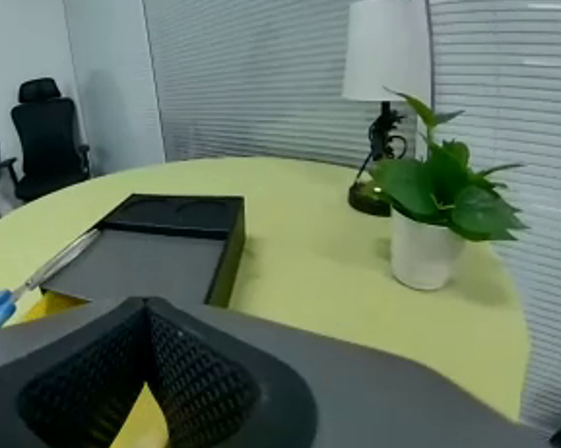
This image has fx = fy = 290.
Prompt: What distance separates the tray at pixel (x=144, y=264) from the camera? Roughly is fine. Reply in plain English.
Response: Depth: 328 mm.

Prompt: Figure out the depth difference between the point at (x=216, y=105) and the closer point at (x=18, y=278)
Roughly is fine. Reply in plain English.
Response: By about 698 mm.

Prompt: Does the point at (x=109, y=158) lie beyond 4000 mm of the camera?
Response: no

Prompt: What is the distance between the camera and the point at (x=156, y=64)? Roughly is fine. Reply in plain English.
Response: Close to 1107 mm.

Prompt: what depth is the point at (x=233, y=136) at
Roughly is fine. Reply in plain English.
Response: About 1060 mm.

Prompt: Find the distance between the point at (x=14, y=202) and the camera. Roughly is fine. Reply in plain English.
Response: About 1690 mm from the camera.

